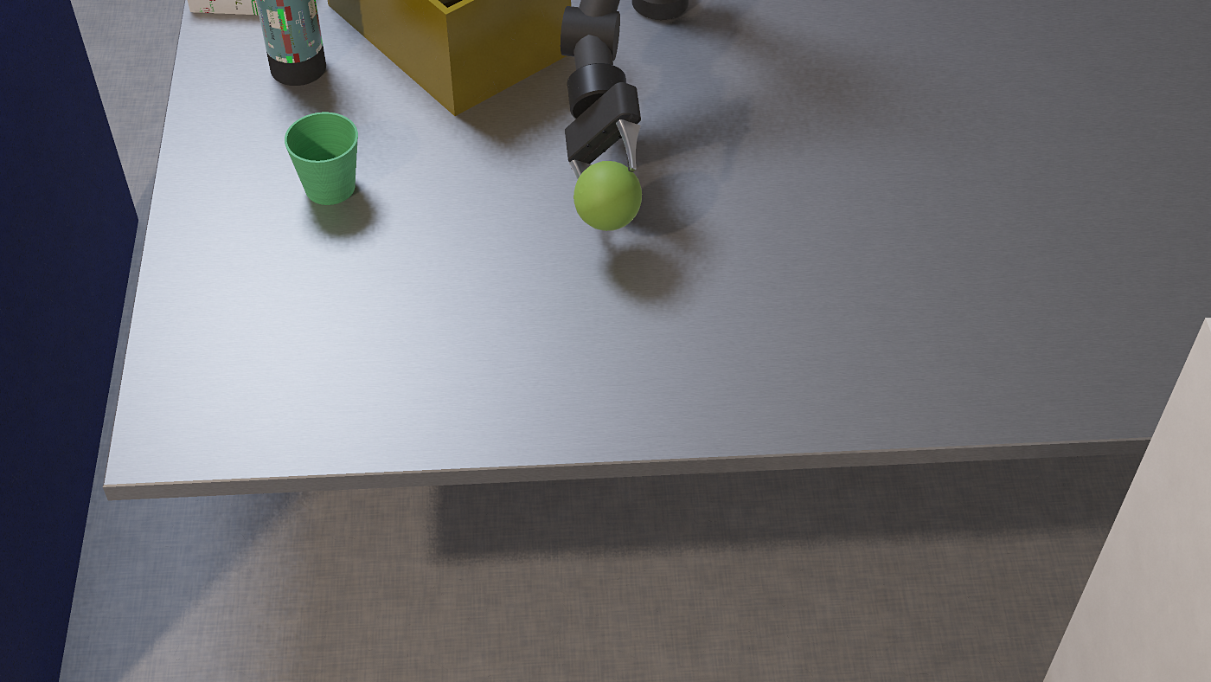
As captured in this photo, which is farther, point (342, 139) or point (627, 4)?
point (627, 4)

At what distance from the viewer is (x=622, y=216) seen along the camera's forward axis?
1.912 meters

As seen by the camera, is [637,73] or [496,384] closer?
[496,384]

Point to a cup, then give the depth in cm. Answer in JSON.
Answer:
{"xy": [322, 145], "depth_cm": 205.0}

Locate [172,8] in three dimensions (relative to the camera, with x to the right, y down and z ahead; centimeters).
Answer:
(-87.1, -66.9, 325.7)

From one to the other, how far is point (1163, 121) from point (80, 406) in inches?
63.77

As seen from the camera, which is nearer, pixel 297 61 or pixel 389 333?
pixel 389 333

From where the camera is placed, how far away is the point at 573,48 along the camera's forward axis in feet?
6.652

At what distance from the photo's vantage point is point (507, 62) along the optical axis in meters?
2.150

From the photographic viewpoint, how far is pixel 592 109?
1.980 meters

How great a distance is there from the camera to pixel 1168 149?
2.113 meters

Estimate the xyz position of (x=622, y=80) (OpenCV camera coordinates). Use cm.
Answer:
(2.1, -32.0, 198.9)

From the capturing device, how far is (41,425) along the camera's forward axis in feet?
7.454

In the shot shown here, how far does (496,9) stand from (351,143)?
0.254 metres

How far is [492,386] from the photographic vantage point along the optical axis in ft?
6.088

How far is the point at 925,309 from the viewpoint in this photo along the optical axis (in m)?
1.934

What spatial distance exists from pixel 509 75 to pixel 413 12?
16.1 centimetres

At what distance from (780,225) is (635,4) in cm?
45.2
